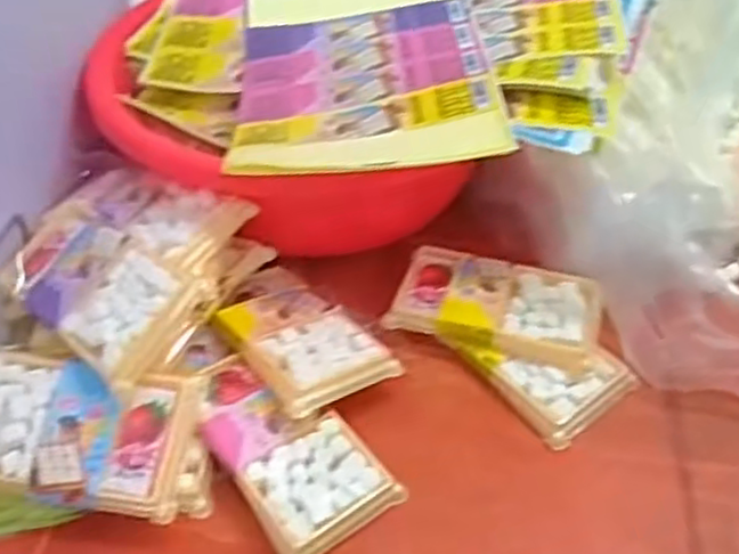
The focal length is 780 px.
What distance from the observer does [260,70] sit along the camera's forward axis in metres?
0.57

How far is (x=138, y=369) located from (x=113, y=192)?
5.85 inches

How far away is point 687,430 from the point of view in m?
0.48

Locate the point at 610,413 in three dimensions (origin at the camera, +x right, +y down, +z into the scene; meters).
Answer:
(0.147, 0.083, 0.479)

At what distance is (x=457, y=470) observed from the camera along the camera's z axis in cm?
46.1

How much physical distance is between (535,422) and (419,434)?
0.07m

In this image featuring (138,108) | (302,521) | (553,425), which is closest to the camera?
(302,521)

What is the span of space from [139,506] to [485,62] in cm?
34.8

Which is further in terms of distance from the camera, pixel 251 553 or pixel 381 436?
pixel 381 436

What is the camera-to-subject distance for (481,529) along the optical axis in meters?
0.44

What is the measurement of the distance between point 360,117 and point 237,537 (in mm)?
267

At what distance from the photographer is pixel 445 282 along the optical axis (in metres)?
0.53

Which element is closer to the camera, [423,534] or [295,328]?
[423,534]

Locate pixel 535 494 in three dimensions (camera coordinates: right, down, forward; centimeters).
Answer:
(9.4, 12.3, 44.8)

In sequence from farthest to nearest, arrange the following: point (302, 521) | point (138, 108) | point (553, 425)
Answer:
point (138, 108)
point (553, 425)
point (302, 521)

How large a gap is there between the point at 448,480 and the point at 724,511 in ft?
0.50

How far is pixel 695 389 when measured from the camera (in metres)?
0.51

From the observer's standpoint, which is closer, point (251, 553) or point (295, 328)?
point (251, 553)

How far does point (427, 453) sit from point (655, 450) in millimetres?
135

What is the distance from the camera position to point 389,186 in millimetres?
545

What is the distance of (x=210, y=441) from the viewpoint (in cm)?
44.3

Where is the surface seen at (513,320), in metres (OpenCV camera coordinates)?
(0.093, 0.028, 0.502)

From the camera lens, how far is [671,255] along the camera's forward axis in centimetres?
48.4
